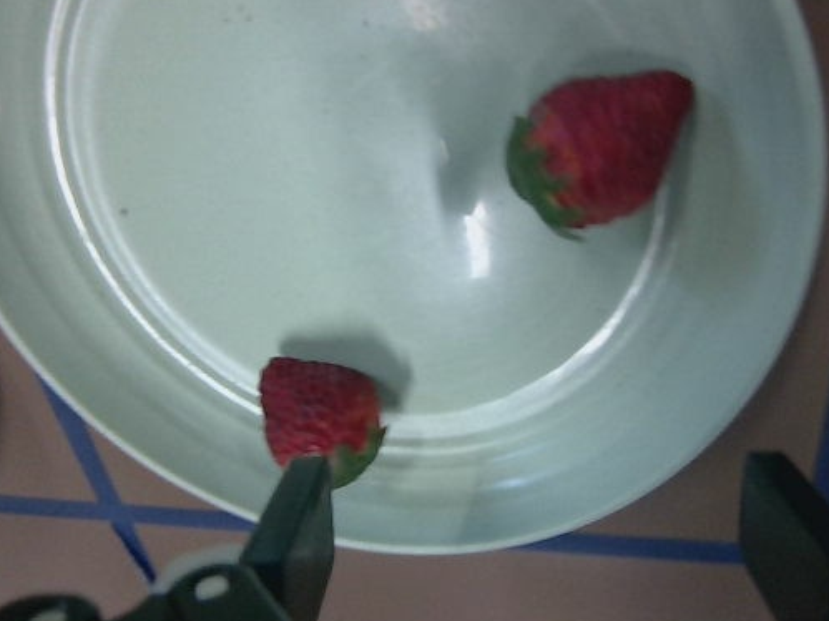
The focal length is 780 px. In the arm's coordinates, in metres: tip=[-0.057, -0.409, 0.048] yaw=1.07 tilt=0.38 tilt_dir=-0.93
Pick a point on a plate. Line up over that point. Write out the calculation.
Plate: pixel (225, 118)
Going straight down, the gripper lands at: (557, 360)
Gap right in the image ≈ -0.077 m
Gap up in the image ≈ 0.060 m
Image right, in the arm's axes = (cos(yaw), sin(yaw)) = (cos(1.07), sin(1.07)) = (0.480, 0.877)
Image up, in the arm's axes = (-sin(yaw), cos(yaw)) = (-0.877, 0.480)
Move = gap right · image right + gap up · image up = -0.077 · (0.480, 0.877) + 0.060 · (-0.877, 0.480) = (-0.090, -0.039) m
New position = tip + move = (-0.057, -0.409) + (-0.090, -0.039) = (-0.147, -0.448) m
Distance to move = √((-0.090)² + (-0.039)²) = 0.098 m
Lined up already (within 0.02 m)? 0.098 ≥ 0.02, so no
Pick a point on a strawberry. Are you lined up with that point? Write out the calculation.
Strawberry: pixel (590, 151)
Going straight down, the gripper lands at: (557, 360)
Gap right in the image ≈ 0.007 m
Gap up in the image ≈ 0.058 m
Image right, in the arm's axes = (cos(yaw), sin(yaw)) = (cos(1.07), sin(1.07)) = (0.480, 0.877)
Image up, in the arm's axes = (-sin(yaw), cos(yaw)) = (-0.877, 0.480)
Move = gap right · image right + gap up · image up = 0.007 · (0.480, 0.877) + 0.058 · (-0.877, 0.480) = (-0.048, 0.034) m
New position = tip + move = (-0.057, -0.409) + (-0.048, 0.034) = (-0.105, -0.375) m
Distance to move = √((-0.048)² + 0.034²) = 0.059 m
Lined up (within 0.02 m)? 0.059 ≥ 0.02, so no
